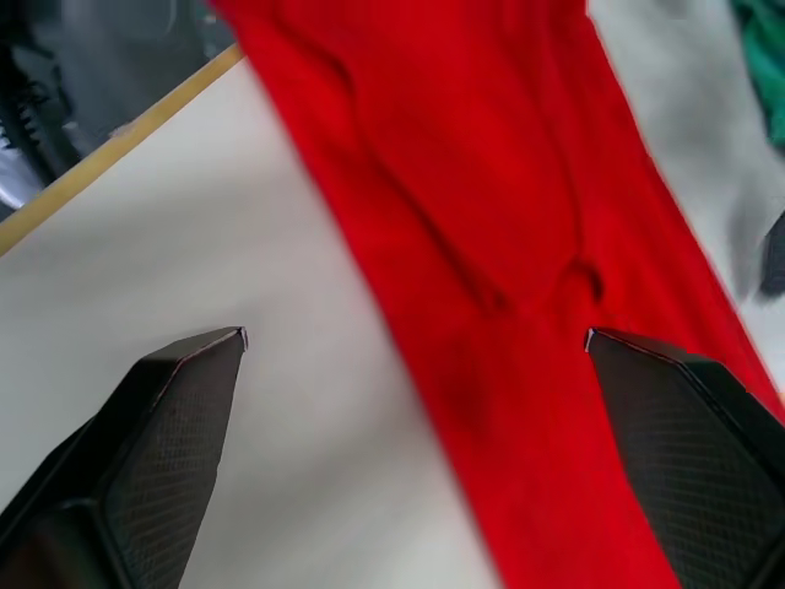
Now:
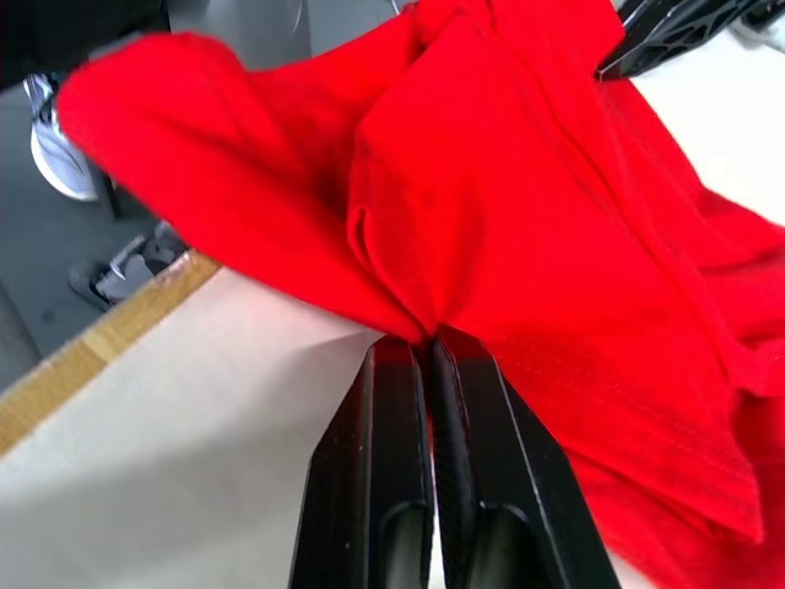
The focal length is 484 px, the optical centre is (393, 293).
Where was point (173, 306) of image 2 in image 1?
moved
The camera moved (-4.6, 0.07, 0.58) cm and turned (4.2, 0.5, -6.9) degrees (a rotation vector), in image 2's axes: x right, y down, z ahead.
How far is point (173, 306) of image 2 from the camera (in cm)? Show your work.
Same point in image 1: it moved, so can't triangulate
Depth by eye ≈ 8.0 cm
